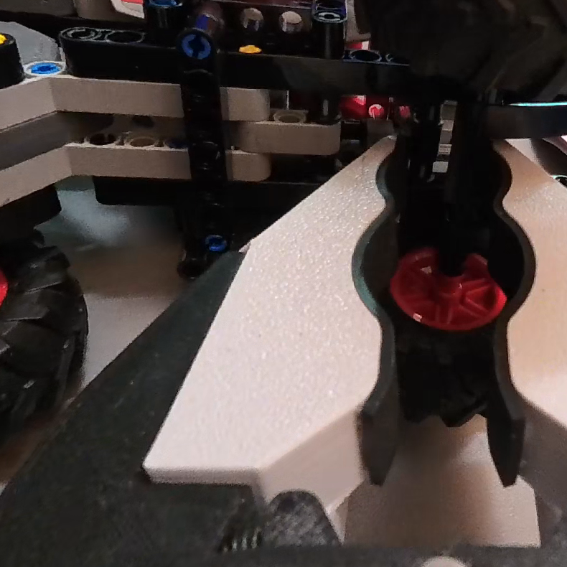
Can you see whether the spot at (x=420, y=452) or the spot at (x=428, y=34) is farther from the camera? Answer: the spot at (x=420, y=452)
How far into the scene is the spot at (x=408, y=163), counting from the camera (cm)? Roughly is fine. Don't use digits. Answer: twelve centimetres
Which is the more faraway one, the spot at (x=246, y=364) or the spot at (x=56, y=115)? Answer: the spot at (x=56, y=115)
i need the depth for the spot at (x=245, y=92)
Answer in cm. Roughly is fine. Don't use digits. Answer: thirteen centimetres
What's the straight distance from the spot at (x=420, y=452) over to the spot at (x=245, y=92) (cm)? Roughly is fine. Don't use digits. Answer: ten centimetres
Say the depth of the spot at (x=274, y=461). Answer in cm. Roughly is fine. Don't use digits. Answer: seven centimetres
I'd like to know the distance between the spot at (x=246, y=364) and the spot at (x=408, y=163). Answer in cm. Roughly is fine. Don't use digits. Answer: six centimetres
